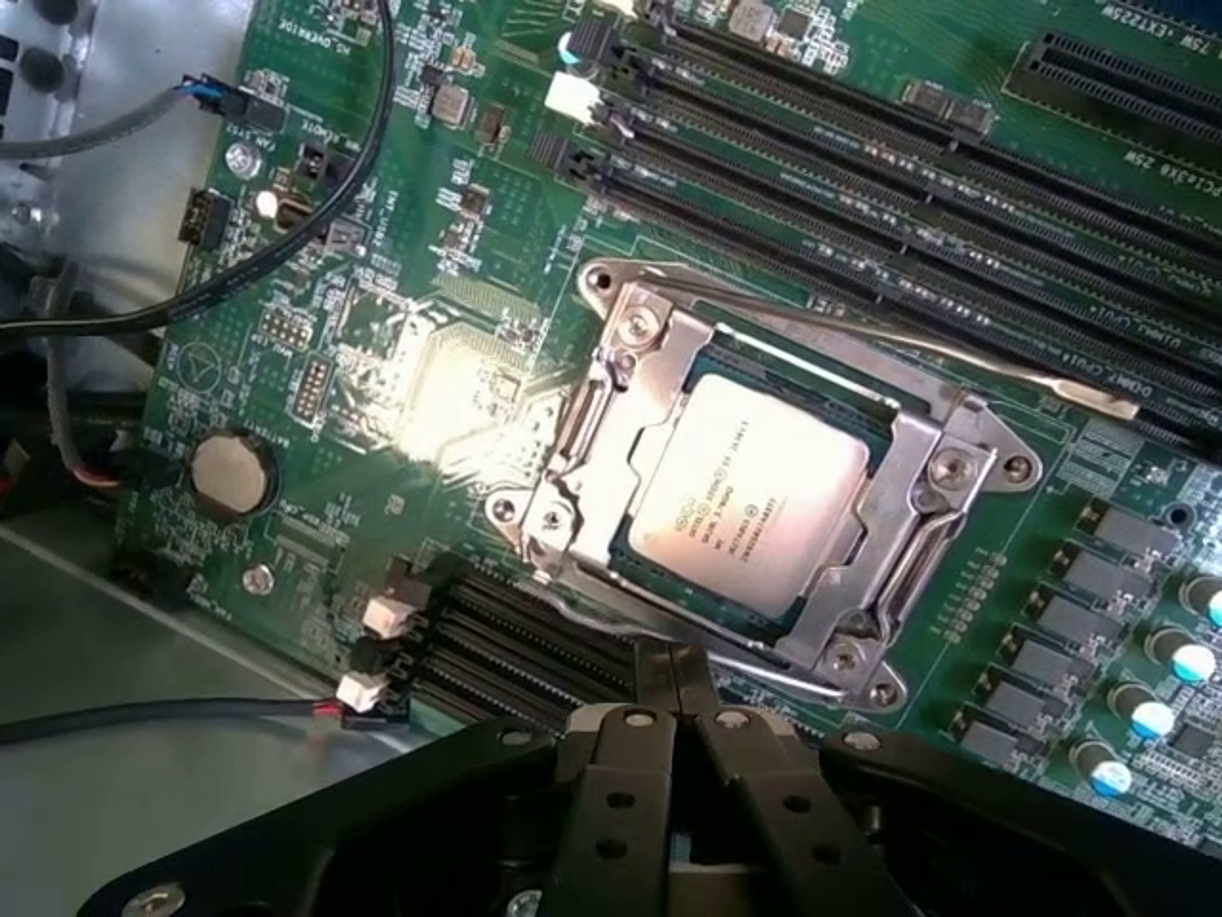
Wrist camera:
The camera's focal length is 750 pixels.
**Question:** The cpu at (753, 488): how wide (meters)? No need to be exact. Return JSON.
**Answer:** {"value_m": 0.04}

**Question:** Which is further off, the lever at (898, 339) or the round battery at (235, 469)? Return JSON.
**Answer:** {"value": "round battery"}

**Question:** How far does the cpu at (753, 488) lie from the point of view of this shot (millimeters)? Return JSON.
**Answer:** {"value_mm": 155}

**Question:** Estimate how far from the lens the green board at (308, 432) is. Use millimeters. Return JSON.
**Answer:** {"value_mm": 181}

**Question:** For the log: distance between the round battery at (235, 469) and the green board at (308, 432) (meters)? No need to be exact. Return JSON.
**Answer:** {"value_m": 0.02}

